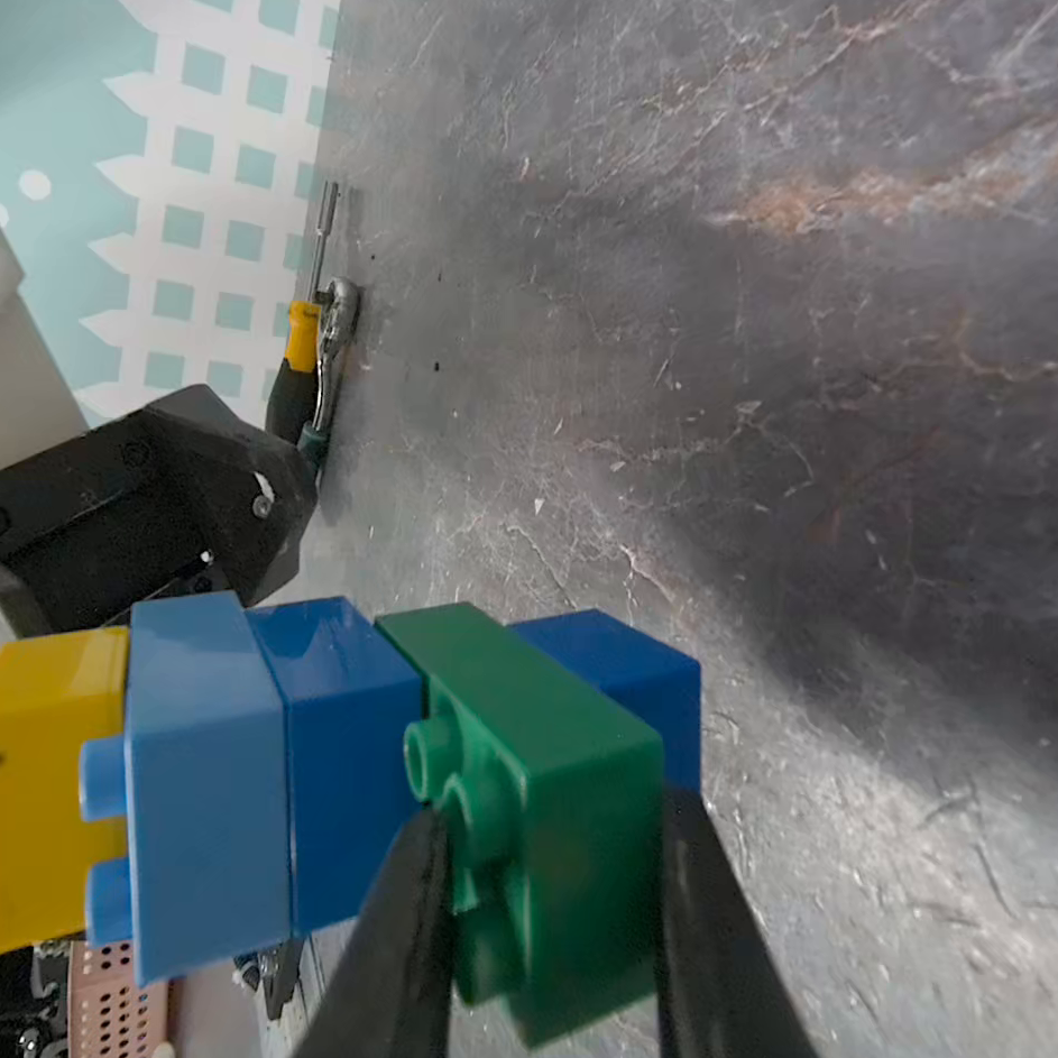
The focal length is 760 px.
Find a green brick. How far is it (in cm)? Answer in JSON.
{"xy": [535, 763], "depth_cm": 8.1}
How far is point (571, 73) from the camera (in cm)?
24.3
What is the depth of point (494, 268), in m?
0.28
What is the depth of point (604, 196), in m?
0.22
